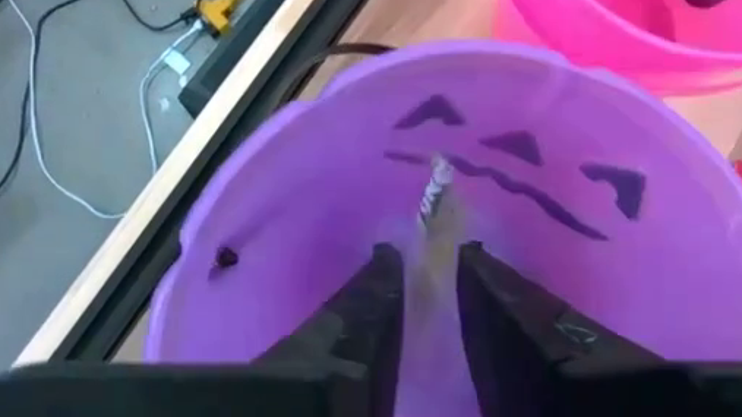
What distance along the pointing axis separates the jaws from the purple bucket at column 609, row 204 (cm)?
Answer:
7.2
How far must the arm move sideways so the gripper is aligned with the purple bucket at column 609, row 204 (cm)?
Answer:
right 7.5
